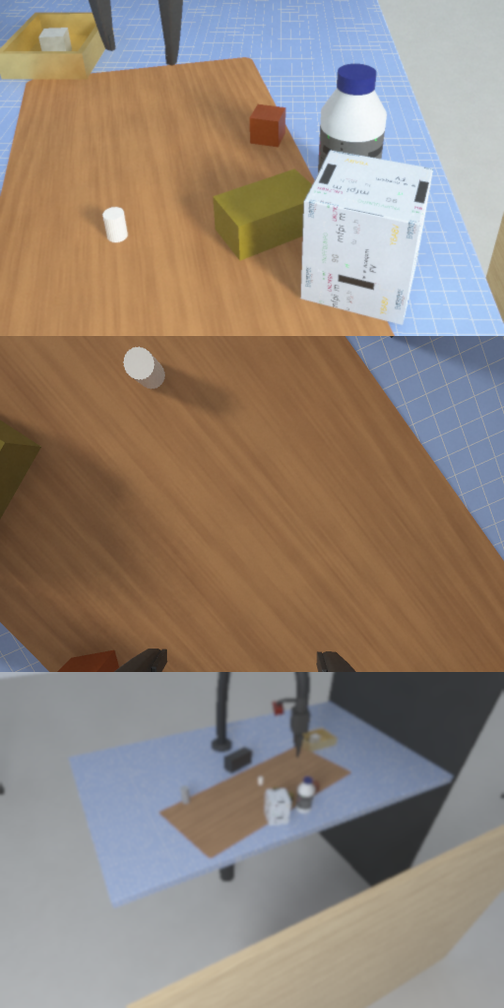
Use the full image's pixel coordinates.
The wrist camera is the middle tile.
**Calculate the end-effector-frame translation, excluding approach, that aligns the gripper with the cap @ column 143, row 368.**
left by 5.5 cm and up by 12.8 cm

**Question for the scene: gripper goes 5 cm ahead in its facing direction — is the cap @ column 143, row 368 still beyond it?**
yes

